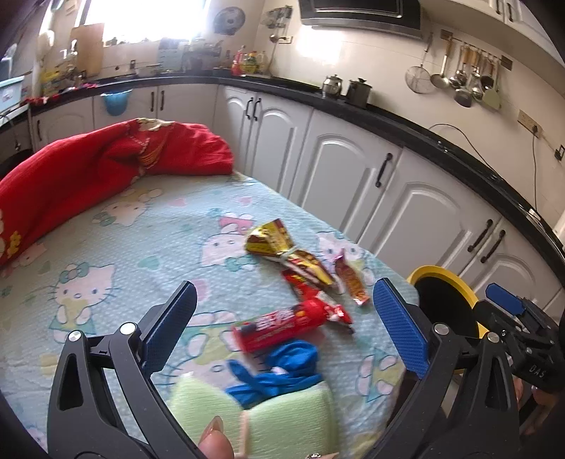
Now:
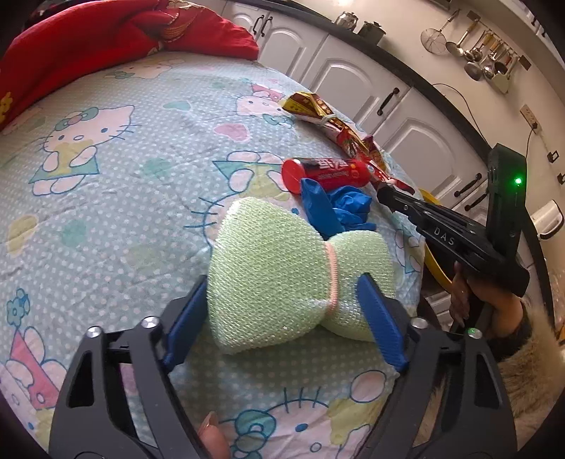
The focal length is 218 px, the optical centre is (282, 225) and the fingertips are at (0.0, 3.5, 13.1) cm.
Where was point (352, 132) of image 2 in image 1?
[312, 266]
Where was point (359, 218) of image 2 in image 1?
[292, 379]
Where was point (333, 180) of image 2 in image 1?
[275, 336]
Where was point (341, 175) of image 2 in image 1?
[284, 329]
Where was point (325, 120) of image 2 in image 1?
[283, 259]
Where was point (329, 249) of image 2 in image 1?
[245, 425]
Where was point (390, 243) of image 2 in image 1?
[351, 376]
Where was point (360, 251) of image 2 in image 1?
[278, 418]
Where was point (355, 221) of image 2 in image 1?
[287, 383]
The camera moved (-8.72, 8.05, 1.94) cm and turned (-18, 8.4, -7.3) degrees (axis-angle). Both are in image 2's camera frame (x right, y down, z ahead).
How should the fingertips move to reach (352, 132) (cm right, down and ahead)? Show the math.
In image 1: (312, 266)
Lens distortion: too large to triangulate
Estimated depth ~ 24.3 cm
Right of the camera ~ 8.7 cm
Down from the camera ~ -11.4 cm
From the fingertips = (right, down, depth) - fingertips = (8.7, -11.4, 24.3) - (0.0, 3.5, 13.1) = (8.7, -14.9, 11.2) cm
Would the fingertips close on that exact spot? no
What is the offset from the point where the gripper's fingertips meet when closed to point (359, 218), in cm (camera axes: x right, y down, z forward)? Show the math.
In image 1: (292, 379)
Lens distortion: large, but it has little effect on this depth
With the camera's turn undone = (292, 379) rotated by (18, -8.4, 7.3) degrees = (248, 292)
Parallax in x = 248 - 359 = -111 px
Pixels from centre = 248 - 282 = -34 px
Depth = (focal length * move right - pixels from centre * move ahead) / parallax = (218 * (-8.72) - (-34) * 1.94) / (-111) = (-1900.96 - (-65.96)) / (-111) = -1835 / (-111) = 16.5 cm
Right of the camera ~ 6.1 cm
Down from the camera ~ -0.6 cm
From the fingertips = (right, down, depth) - fingertips = (6.1, -0.6, 16.5) - (0.0, 3.5, 13.1) = (6.1, -4.1, 3.4) cm
Would the fingertips close on that exact spot? no
